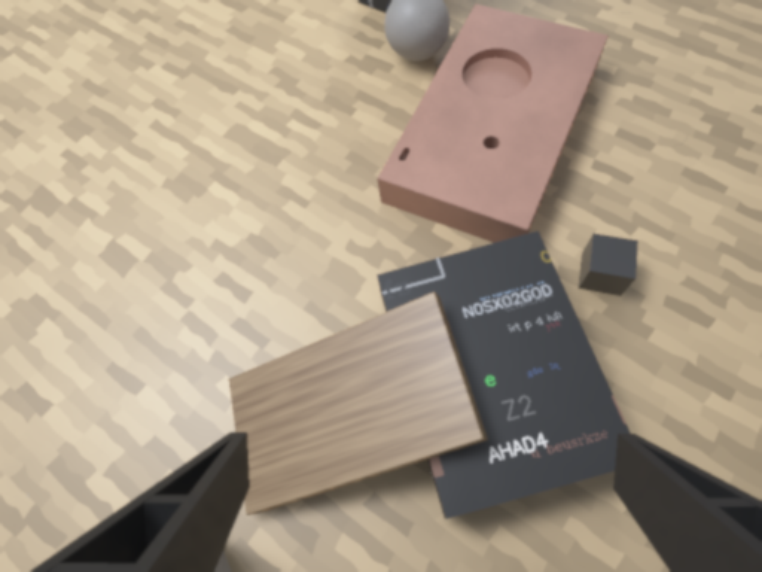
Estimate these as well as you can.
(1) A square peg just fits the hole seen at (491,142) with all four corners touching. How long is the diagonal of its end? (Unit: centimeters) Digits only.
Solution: 1.0
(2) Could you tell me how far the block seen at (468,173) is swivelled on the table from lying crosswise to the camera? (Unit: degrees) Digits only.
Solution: 64
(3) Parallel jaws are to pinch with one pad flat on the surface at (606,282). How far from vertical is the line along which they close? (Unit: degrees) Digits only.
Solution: 90
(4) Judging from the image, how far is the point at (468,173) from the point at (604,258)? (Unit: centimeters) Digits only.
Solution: 9.3
